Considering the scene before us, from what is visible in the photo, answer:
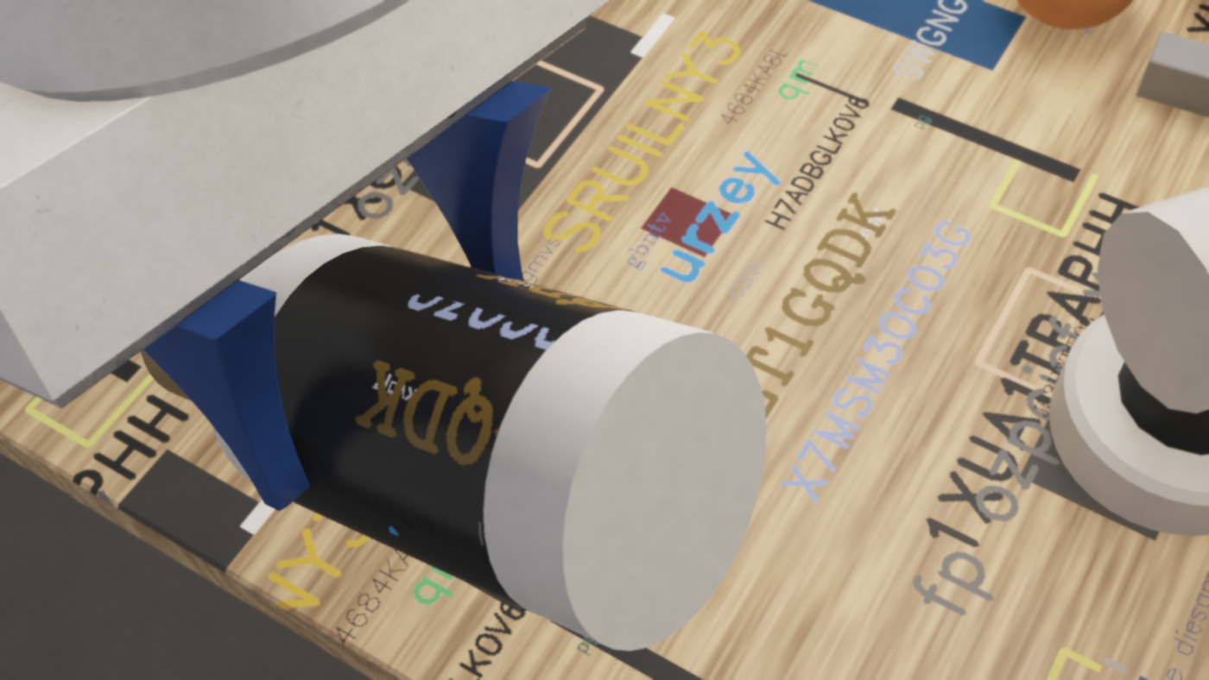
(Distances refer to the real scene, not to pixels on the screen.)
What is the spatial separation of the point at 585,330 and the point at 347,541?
17.18 inches

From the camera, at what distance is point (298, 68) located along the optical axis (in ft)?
0.63

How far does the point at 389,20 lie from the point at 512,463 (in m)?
0.07

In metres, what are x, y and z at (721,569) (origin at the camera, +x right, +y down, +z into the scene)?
(0.018, 0.036, 0.225)

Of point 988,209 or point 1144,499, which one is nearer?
point 1144,499

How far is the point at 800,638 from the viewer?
0.59 meters

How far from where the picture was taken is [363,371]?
218 millimetres

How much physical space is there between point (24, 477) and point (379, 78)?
1615mm

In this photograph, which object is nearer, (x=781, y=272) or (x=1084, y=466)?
(x=1084, y=466)

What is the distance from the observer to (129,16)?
0.17 metres

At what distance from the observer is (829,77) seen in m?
0.77

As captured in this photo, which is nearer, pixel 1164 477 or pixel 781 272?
pixel 1164 477

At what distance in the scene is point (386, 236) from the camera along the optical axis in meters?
0.71

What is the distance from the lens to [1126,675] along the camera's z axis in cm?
57.7

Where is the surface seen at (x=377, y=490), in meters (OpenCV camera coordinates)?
(-0.034, 0.023, 0.216)

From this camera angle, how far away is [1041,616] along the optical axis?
592 mm

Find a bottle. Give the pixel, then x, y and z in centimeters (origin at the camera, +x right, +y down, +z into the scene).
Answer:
(515, 433), at (-1.2, 1.3, 19.8)

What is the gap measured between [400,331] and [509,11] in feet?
0.17
